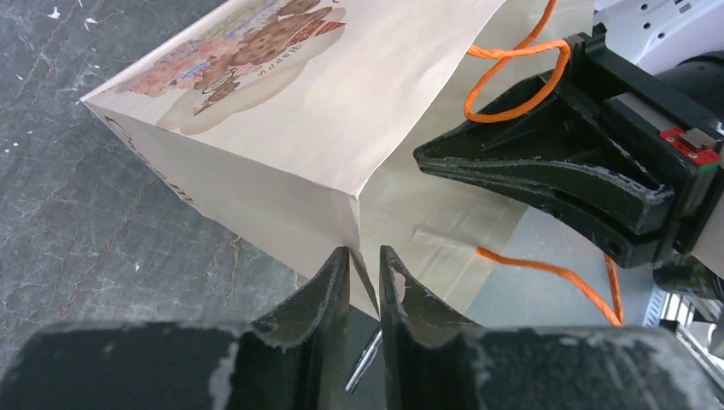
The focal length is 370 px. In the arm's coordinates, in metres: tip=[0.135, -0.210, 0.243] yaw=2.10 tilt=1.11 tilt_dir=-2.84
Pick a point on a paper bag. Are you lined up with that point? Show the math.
Paper bag: at (267, 110)
Where the gripper would land, going straight down: (267, 265)
Error right in the picture ≈ -0.039 m
Error up in the picture ≈ 0.056 m
Picture right, in the arm's axes = (cos(yaw), sin(yaw)) = (cos(2.10), sin(2.10)) = (-0.505, 0.863)
Picture up, in the arm's axes = (-sin(yaw), cos(yaw)) = (-0.863, -0.505)
Move = error right × picture right + error up × picture up = -0.039 × (-0.505, 0.863) + 0.056 × (-0.863, -0.505) = (-0.029, -0.062) m
New position = tip + move = (0.135, -0.210) + (-0.029, -0.062) = (0.106, -0.272) m
Distance to move = √((-0.029)² + (-0.062)²) = 0.068 m
Lined up (within 0.02 m)? 0.068 ≥ 0.02, so no
